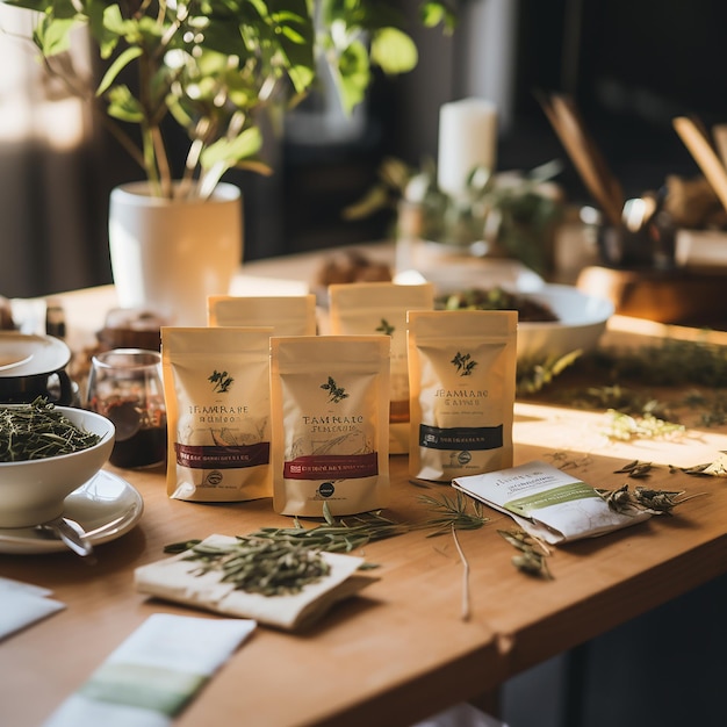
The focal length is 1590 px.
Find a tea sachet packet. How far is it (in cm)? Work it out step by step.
Pixel: (251, 604)
Edge pixels: (135, 581), (372, 581)
Apparent size = 372 - 135 = 237 px
Real size ~ 16.1 cm
Depth = focal length * real size / apparent size = 1590 * 16.1 / 237 = 108.0 cm
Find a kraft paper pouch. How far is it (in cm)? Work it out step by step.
Pixel: (547, 503)
Edge pixels: (456, 477), (645, 519)
Apparent size = sqrt((645 - 456)**2 + (519 - 477)**2) = 194 px
Real size ~ 14.8 cm
Depth = focal length * real size / apparent size = 1590 * 14.8 / 194 = 121.3 cm
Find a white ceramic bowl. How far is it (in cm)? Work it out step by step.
Pixel: (562, 330)
Edge pixels: (437, 293), (604, 325)
Apparent size = sqrt((604 - 437)**2 + (325 - 293)**2) = 170 px
Real size ~ 17.2 cm
Depth = focal length * real size / apparent size = 1590 * 17.2 / 170 = 160.9 cm
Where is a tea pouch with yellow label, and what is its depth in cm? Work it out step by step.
Pixel: (329, 424)
Edge pixels: (322, 515), (331, 336)
Apparent size = sqrt((331 - 322)**2 + (515 - 336)**2) = 179 px
Real size ~ 13.7 cm
Depth = focal length * real size / apparent size = 1590 * 13.7 / 179 = 121.7 cm
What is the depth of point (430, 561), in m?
1.153
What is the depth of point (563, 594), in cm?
110.6
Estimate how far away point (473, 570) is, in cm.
114.0
